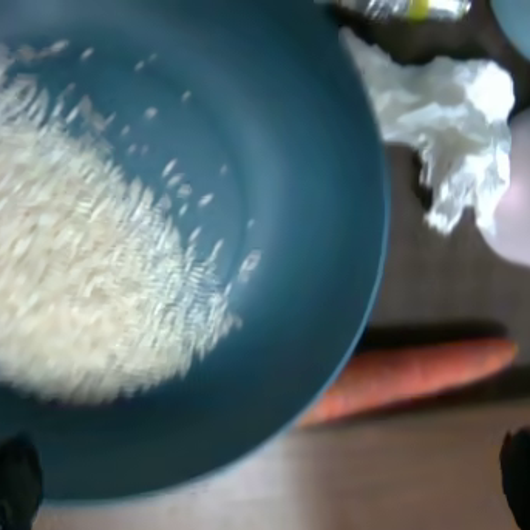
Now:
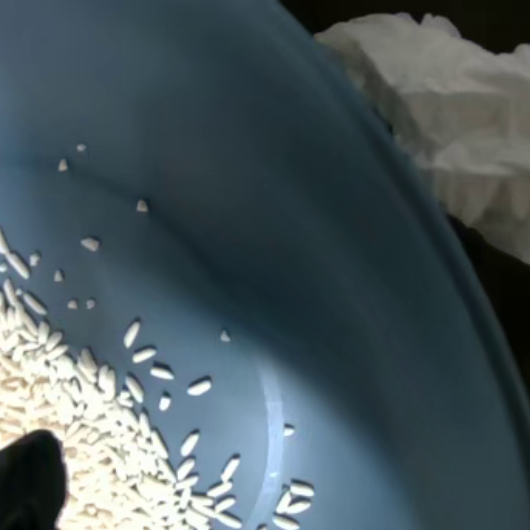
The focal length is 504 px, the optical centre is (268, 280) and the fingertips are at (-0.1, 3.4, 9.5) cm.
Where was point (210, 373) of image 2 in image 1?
[214, 190]
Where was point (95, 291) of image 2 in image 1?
[150, 140]
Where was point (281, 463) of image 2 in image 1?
[247, 242]
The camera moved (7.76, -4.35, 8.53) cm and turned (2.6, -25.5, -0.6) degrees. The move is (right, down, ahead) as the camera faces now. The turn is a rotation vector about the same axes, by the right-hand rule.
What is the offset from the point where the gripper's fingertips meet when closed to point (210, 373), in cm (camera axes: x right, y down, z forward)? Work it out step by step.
In image 1: (214, 190)
Lens distortion: small
With the camera's turn undone = (214, 190) rotated by (-2.6, 25.5, 0.6) degrees = (446, 210)
Shift in x = 446 - 210 = 236 px
Pixels from centre = 446 - 268 = 178 px
Depth = (focal length * move right - pixels from centre * move ahead) / shift = (504 * 7.76 - 178 * 8.53) / 236 = (3911.04 - 1518.34) / 236 = 2392.7 / 236 = 10.1 cm
Right of the camera = (x - centre x) * depth / focal length = (210 - 268) * 10.1 / 504 = -1.2 cm
Down from the camera = (y - centre y) * depth / focal length = (373 - 280) * 10.1 / 504 = 1.9 cm
Offset = (right, down, depth) - fingertips = (-1.2, 1.9, 10.1) - (-0.1, 3.4, 9.5) = (-1.1, -1.5, 0.6) cm
Would closing now pinch that exact spot? maybe
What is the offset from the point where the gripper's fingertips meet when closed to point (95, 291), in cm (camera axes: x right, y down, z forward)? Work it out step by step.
In image 1: (150, 140)
Lens distortion: small
With the camera's turn undone = (150, 140) rotated by (-2.6, 25.5, 0.6) degrees = (380, 165)
Shift in x = 380 - 95 = 285 px
Pixels from centre = 380 - 268 = 112 px
Depth = (focal length * move right - pixels from centre * move ahead) / shift = (504 * 7.76 - 112 * 8.53) / 285 = (3911.04 - 955.36) / 285 = 2955.68 / 285 = 10.4 cm
Right of the camera = (x - centre x) * depth / focal length = (95 - 268) * 10.4 / 504 = -3.6 cm
Down from the camera = (y - centre y) * depth / focal length = (291 - 280) * 10.4 / 504 = 0.2 cm
Offset = (right, down, depth) - fingertips = (-3.6, 0.2, 10.4) - (-0.1, 3.4, 9.5) = (-3.5, -3.2, 0.9) cm
Would closing now pinch that exact spot? no
